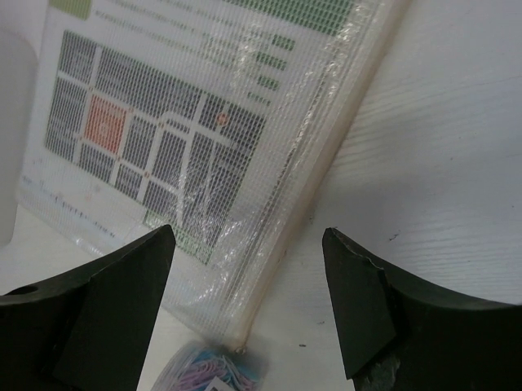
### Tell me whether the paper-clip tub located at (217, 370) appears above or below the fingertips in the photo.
Below

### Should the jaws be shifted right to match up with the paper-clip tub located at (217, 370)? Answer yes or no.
No

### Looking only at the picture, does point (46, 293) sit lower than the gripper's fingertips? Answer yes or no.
Yes

